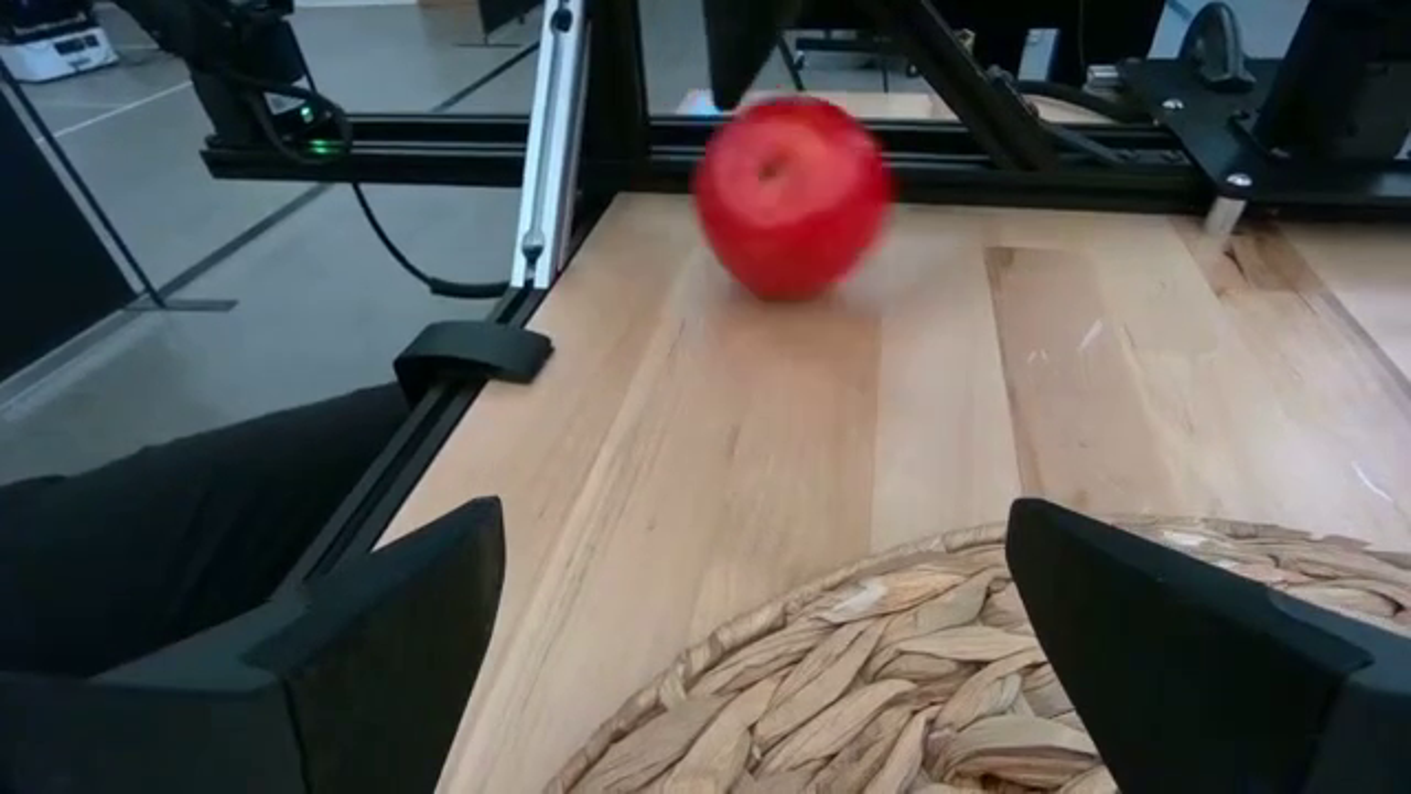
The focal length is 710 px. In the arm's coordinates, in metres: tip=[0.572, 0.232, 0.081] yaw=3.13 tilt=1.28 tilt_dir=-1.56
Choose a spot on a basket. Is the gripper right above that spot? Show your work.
Basket: at (874, 687)
Going straight down, the gripper lands at: (773, 757)
Offset right in the picture ≈ 0.025 m
Offset up in the picture ≈ 0.015 m
Picture right, in the arm's axes = (cos(yaw), sin(yaw)) = (cos(3.13), sin(3.13)) = (-1.000, 0.012)
Picture up, in the arm's axes = (-sin(yaw), cos(yaw)) = (-0.012, -1.000)
Move = offset right * picture right + offset up * picture up = 0.025 * (-1.000, 0.012) + 0.015 * (-0.012, -1.000) = (-0.025, -0.015) m
New position = tip + move = (0.572, 0.232) + (-0.025, -0.015) = (0.547, 0.217) m
Distance to move = sqrt((-0.025)^2 + (-0.015)^2) = 0.029 m
Lined up (within 0.02 m)? 0.029 >= 0.02, so no
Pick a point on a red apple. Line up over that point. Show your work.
Red apple: at (790, 186)
Going straight down, the gripper lands at: (773, 757)
Offset right in the picture ≈ 0.021 m
Offset up in the picture ≈ 0.192 m
Picture right, in the arm's axes = (cos(yaw), sin(yaw)) = (cos(3.13), sin(3.13)) = (-1.000, 0.012)
Picture up, in the arm's axes = (-sin(yaw), cos(yaw)) = (-0.012, -1.000)
Move = offset right * picture right + offset up * picture up = 0.021 * (-1.000, 0.012) + 0.192 * (-0.012, -1.000) = (-0.023, -0.192) m
New position = tip + move = (0.572, 0.232) + (-0.023, -0.192) = (0.549, 0.040) m
Distance to move = sqrt((-0.023)^2 + (-0.192)^2) = 0.193 m
Lined up already (within 0.02 m)? 0.193 >= 0.02, so no
